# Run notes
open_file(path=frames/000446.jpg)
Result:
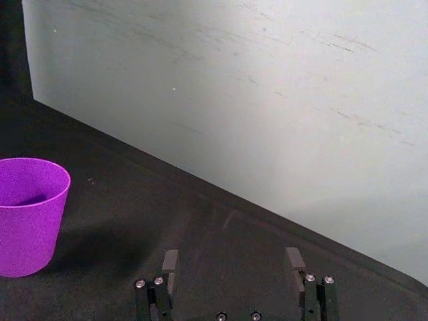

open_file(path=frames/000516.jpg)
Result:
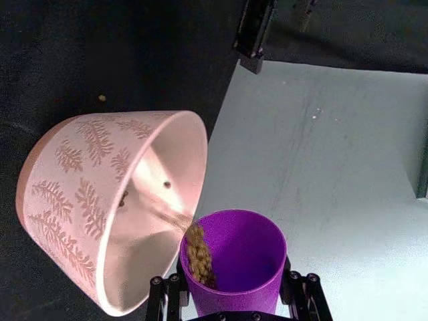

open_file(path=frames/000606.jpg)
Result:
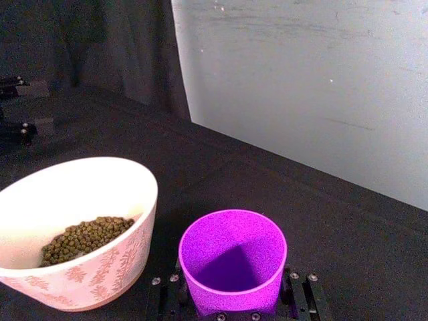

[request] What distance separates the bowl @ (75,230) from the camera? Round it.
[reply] 0.26 metres.
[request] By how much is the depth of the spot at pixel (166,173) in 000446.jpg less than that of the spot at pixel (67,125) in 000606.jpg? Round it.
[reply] 0.13 metres.
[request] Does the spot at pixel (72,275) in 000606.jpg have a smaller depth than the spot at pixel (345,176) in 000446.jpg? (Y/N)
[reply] Y.
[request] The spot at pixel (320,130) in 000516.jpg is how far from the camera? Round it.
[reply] 0.75 metres.
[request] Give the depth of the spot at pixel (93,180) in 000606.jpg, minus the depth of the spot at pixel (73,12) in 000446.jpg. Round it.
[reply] -0.47 metres.
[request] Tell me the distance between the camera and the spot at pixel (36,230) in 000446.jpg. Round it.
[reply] 0.19 metres.
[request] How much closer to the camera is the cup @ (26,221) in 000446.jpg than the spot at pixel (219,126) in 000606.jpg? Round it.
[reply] 0.73 metres.
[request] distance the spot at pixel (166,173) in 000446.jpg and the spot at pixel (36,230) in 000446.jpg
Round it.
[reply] 0.23 metres.
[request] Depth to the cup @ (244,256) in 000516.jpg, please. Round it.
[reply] 0.16 metres.
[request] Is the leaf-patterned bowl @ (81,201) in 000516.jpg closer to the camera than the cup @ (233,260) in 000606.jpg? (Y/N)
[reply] Y.
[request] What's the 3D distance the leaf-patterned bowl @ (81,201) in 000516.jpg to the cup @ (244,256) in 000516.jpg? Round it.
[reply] 0.10 metres.
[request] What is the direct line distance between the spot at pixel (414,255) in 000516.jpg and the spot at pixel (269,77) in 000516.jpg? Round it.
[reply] 0.61 metres.
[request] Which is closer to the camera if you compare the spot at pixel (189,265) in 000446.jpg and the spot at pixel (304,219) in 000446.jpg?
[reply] The spot at pixel (189,265) in 000446.jpg.
